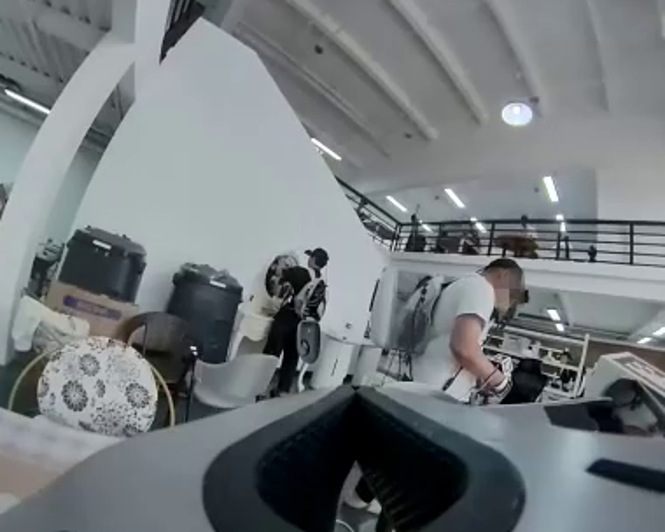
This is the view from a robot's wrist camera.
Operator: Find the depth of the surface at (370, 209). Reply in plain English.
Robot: The image puts the surface at (370, 209) at a depth of 6.39 m.
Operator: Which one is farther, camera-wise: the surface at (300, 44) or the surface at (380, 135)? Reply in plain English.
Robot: Between the surface at (300, 44) and the surface at (380, 135), the one lying at greater depth is the surface at (380, 135).
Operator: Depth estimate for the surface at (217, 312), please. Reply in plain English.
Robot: Along the camera's viewing axis, the surface at (217, 312) is 2.01 m out.
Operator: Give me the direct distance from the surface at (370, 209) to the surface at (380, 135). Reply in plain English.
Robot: A string stretched from the surface at (370, 209) to the surface at (380, 135) would measure 2.40 m.
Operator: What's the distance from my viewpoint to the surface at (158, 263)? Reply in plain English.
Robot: Relative to the camera, the surface at (158, 263) sits at a depth of 2.25 m.
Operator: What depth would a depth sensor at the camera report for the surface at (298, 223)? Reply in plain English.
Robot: From the lens, the surface at (298, 223) is about 3.23 m away.
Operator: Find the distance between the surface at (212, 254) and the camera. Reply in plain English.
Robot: The z-distance from the camera to the surface at (212, 254) is 2.59 m.
